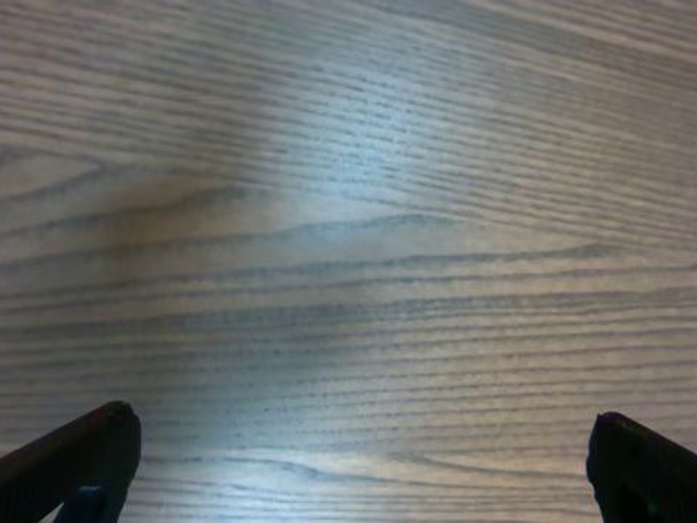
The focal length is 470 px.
<question>What distance is the surface at (533,183) from the camera at? [cm] Digits only.</question>
<answer>22.3</answer>
<question>Range to the surface at (148,331)? [cm] Digits only.</question>
<answer>20.5</answer>
<question>Compute the depth of the surface at (434,180) in camera coordinates. [cm] Digits only.</question>
<answer>21.4</answer>
<question>What's the straight distance from the surface at (558,269) over to the surface at (189,494)? [cm] Digits only.</question>
<answer>20.8</answer>
<question>Which is further off, the surface at (100,130) or the surface at (189,494)?</question>
<answer>surface at (189,494)</answer>
